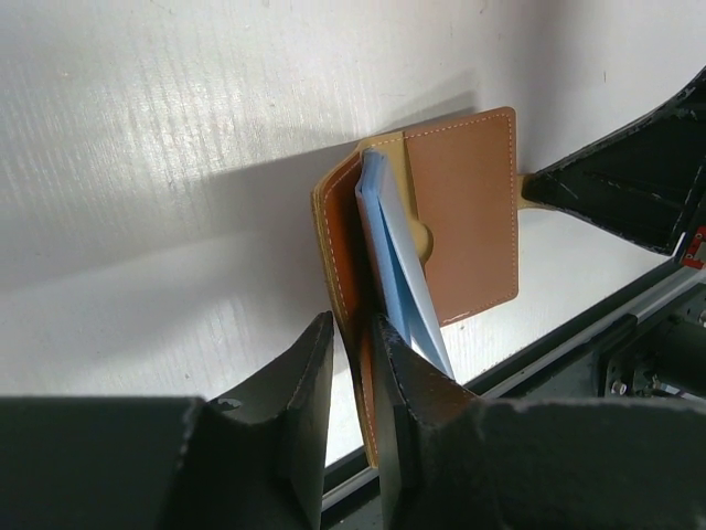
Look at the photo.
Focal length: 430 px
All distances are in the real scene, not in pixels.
Can you estimate how far point (x=30, y=172) is from point (x=221, y=133)? Answer: About 2.3 in.
does the camera sit more than 10 in from point (x=683, y=157)
Write 1 for yes and 0 for no. Answer: 0
Find which of point (x=222, y=221) and point (x=30, y=172) lies farther from the camera. Answer: Looks like point (x=222, y=221).
What's the depth to point (x=224, y=103)? Answer: The depth is 5.9 in.
What's the distance to point (x=221, y=133) from the camera position? Answer: It's roughly 5.9 in from the lens.
Would point (x=408, y=180) be more than 3 in from the camera in this shot? Write 1 for yes and 0 for no. Answer: 1
